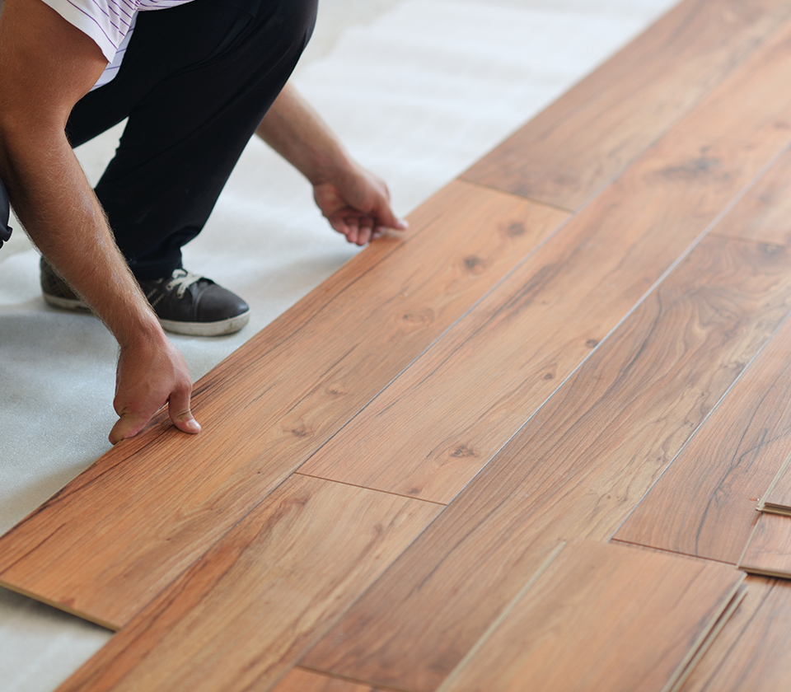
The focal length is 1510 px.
Based on the photo, the length of the sneaker at pixel (170,301) is estimated at 0.28 m.
Relative to the camera, the sneaker at pixel (170,301) sits at a depth of 2.01 m.
Looking through the camera, the shoe sole at pixel (165,323) is about 2.02 m away.
